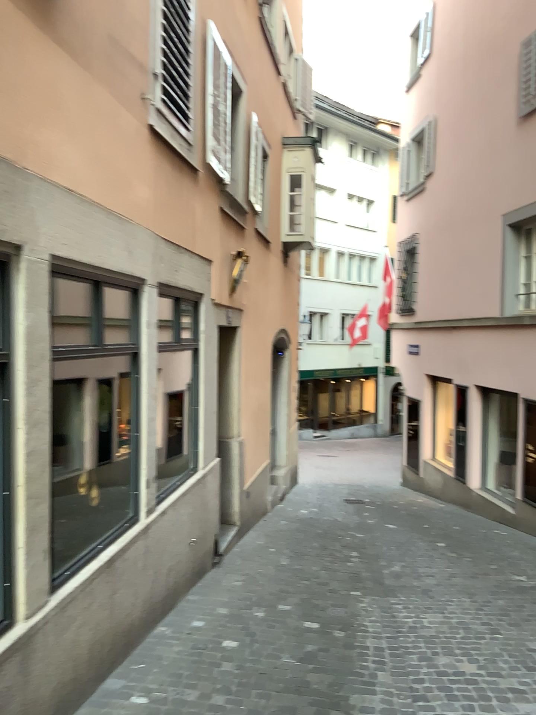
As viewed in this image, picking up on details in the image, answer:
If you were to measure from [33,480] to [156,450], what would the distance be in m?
1.73

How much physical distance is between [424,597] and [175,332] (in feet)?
9.87

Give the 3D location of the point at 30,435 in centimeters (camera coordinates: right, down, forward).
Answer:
(-107, 36, 269)

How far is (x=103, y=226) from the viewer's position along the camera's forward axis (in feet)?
11.2

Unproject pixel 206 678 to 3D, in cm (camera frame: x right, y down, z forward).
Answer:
(-37, 192, 356)

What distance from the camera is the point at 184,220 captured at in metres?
4.78

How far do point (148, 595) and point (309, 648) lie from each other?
116cm

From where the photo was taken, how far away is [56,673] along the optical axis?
2.91 m

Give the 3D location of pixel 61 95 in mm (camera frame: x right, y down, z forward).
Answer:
(-1009, -1264, 2908)

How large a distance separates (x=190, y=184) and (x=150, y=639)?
344 centimetres

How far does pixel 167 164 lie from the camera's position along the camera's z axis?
14.6 ft

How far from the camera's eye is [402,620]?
454 cm

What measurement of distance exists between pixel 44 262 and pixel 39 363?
0.47 meters

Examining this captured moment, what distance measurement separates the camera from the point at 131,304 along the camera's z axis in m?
4.00

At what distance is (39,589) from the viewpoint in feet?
9.14

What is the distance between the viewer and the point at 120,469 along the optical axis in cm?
387

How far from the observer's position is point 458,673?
376cm

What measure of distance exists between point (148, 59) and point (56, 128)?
4.89 ft
